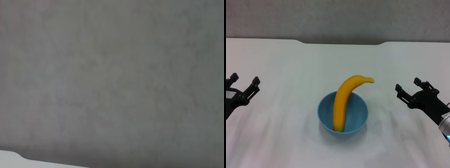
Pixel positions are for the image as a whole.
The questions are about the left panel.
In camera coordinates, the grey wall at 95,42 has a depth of 0.583 m.
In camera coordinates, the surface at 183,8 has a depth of 0.525 m.
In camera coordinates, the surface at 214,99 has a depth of 0.537 m.
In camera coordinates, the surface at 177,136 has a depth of 0.569 m.
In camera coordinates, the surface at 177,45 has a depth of 0.538 m.
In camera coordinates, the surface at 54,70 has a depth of 0.621 m.
